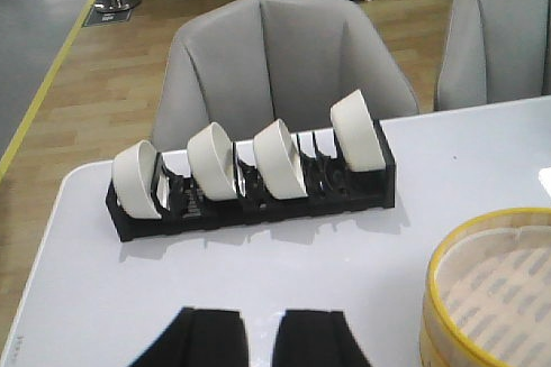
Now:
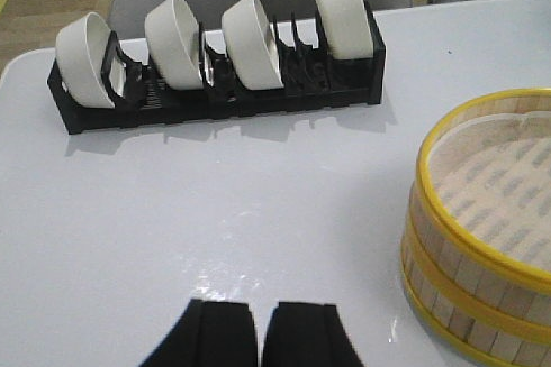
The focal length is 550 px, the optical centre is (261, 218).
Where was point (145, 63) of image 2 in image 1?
[186, 176]
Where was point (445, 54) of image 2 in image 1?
[451, 159]
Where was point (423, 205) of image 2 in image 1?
[433, 314]
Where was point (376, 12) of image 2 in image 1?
[386, 122]
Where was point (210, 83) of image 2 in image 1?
[243, 194]
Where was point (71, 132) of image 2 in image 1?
[123, 240]
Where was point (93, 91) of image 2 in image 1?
[143, 206]
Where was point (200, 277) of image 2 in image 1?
out of view
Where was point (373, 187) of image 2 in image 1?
[392, 287]
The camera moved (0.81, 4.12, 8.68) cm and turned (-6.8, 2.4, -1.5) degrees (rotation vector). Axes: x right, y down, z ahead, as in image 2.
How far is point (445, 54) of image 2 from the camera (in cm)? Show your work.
Same point in image 1: (451, 159)
Lens distortion: small
Without the rotation = (451, 159) rotated by (6.8, -2.4, 1.5) degrees = (431, 98)
Disparity in y = 98 - 54 = 44 px
Pixels from centre = 98 - 218 = -120 px
Depth = (focal length × move down - pixels from centre × move ahead) / disparity = (550 × 4.12 - (-120) × 8.68) / 44 = (2266 - (-1041.6)) / 44 = 3307.6 / 44 = 75.2 cm
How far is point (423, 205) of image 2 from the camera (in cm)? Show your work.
Same point in image 1: (433, 314)
Lens distortion: small
Without the rotation = (433, 314) rotated by (6.8, -2.4, 1.5) degrees = (404, 251)
Disparity in y = 251 - 205 = 46 px
Pixels from centre = 251 - 218 = 33 px
Depth = (focal length × move down - pixels from centre × move ahead) / disparity = (550 × 4.12 - 33 × 8.68) / 46 = (2266 - 286.44) / 46 = 1979.56 / 46 = 43.0 cm
